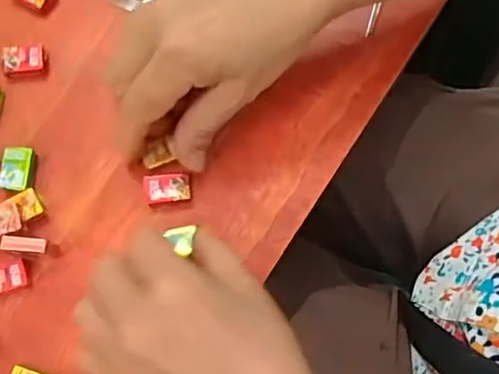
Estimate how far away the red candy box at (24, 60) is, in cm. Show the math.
Edges: (1, 62), (47, 59)
Actual span ≈ 2.8 cm
Span in the image = √((47 − 1)² + (62 − 59)²) = 46 px
Focal length ≈ 530 px
Depth = focal length × actual span / span in the image = 530 × 2.8 / 46 = 32.3 cm
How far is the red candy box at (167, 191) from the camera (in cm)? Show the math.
Edges: (143, 188), (191, 188)
Actual span ≈ 2.8 cm
Span in the image = 191 − 143 = 48 px
Depth = focal length × actual span / span in the image = 530 × 2.8 / 48 = 30.9 cm
